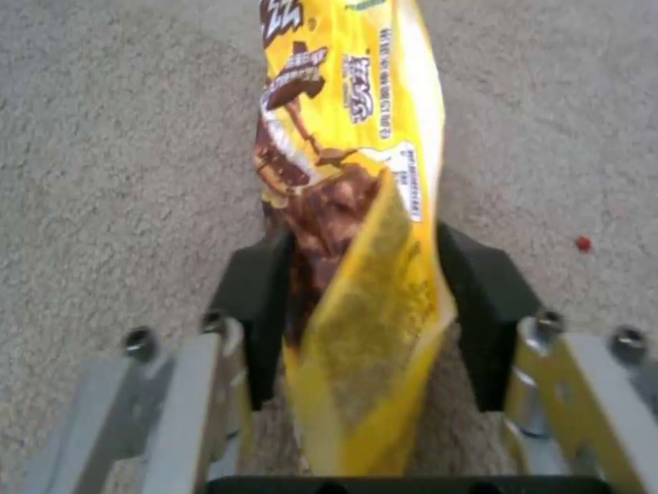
Compared with the surface at (x=542, y=448), the surface at (x=536, y=247) is farther from the lens by 7.5 cm.
Between the surface at (x=634, y=109) and the surface at (x=632, y=258), the one closer to the camera is the surface at (x=632, y=258).
The distance between the lens and the surface at (x=144, y=69) is 18.3 cm.
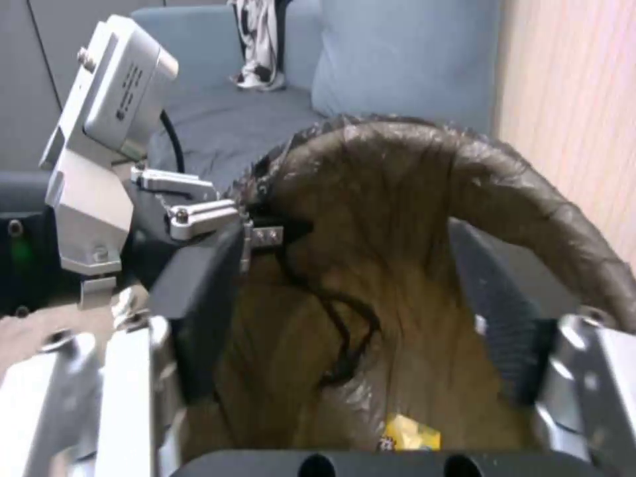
Compared with the surface at (x=555, y=159), the surface at (x=380, y=57) is farther from the lens by 14.4 cm.
Between the surface at (x=193, y=143) and the surface at (x=552, y=139), the one closer to the camera is the surface at (x=552, y=139).
The distance between the lens and the surface at (x=230, y=116) is 110.5 cm.
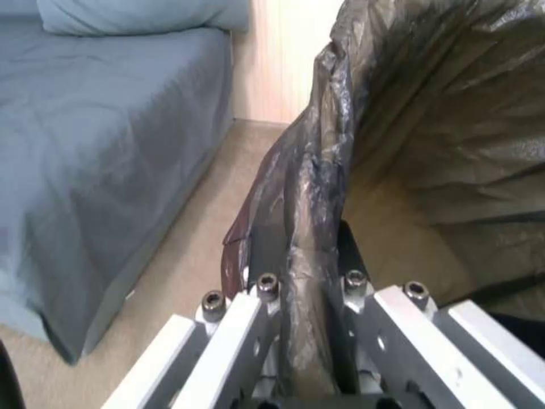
Compared with the surface at (x=99, y=261), the surface at (x=247, y=80) is farther from the lens by 58.2 cm.
Between the surface at (x=146, y=33) and the surface at (x=150, y=307), the one closer to the camera is the surface at (x=150, y=307).
The distance between the lens and the surface at (x=245, y=55) is 96.9 cm.
